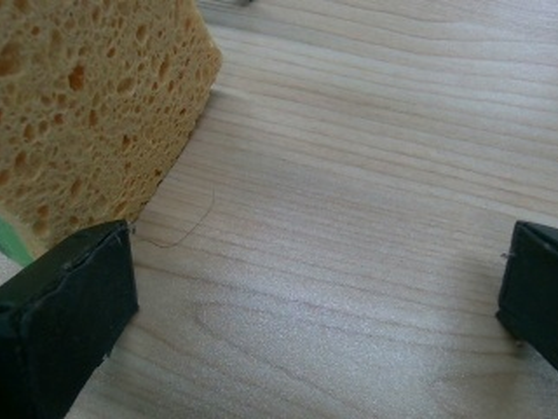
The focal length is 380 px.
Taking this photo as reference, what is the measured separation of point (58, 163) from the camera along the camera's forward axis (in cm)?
7.6

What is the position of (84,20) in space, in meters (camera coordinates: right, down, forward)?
(-0.033, -0.032, 0.064)

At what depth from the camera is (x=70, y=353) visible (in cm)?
6.4

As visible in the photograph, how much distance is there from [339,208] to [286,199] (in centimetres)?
1.5

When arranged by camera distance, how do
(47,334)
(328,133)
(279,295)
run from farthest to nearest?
(328,133)
(279,295)
(47,334)

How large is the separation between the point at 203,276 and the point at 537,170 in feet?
0.336

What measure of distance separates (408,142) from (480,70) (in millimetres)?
42

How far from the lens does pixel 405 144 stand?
4.61 inches

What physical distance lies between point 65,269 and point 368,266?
0.230ft

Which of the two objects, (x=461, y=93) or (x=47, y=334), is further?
(x=461, y=93)

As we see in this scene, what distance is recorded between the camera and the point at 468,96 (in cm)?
12.5

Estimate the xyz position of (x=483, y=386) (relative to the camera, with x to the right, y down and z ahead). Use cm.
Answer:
(4.7, 4.1, 8.6)

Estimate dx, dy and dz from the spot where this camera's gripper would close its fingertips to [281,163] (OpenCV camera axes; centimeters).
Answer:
(-0.9, -2.2, 0.2)

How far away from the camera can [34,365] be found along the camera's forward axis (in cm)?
5.6

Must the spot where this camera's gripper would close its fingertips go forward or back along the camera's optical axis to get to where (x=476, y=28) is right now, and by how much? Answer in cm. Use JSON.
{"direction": "forward", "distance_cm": 2.8}

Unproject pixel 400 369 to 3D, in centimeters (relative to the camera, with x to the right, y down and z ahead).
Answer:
(2.9, 3.8, 8.8)

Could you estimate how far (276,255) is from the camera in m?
0.102

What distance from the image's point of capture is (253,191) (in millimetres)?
110

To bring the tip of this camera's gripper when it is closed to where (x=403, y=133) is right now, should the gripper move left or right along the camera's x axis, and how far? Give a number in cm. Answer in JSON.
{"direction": "right", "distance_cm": 2.9}

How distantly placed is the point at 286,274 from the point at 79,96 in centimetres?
6.2

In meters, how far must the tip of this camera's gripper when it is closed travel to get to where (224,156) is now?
0.037

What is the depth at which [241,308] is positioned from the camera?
9.6 centimetres

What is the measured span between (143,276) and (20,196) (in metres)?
0.038

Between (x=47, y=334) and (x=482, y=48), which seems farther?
(x=482, y=48)

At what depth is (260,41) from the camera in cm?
13.9

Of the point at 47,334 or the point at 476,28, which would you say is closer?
the point at 47,334

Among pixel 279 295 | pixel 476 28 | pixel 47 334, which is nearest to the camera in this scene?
pixel 47 334
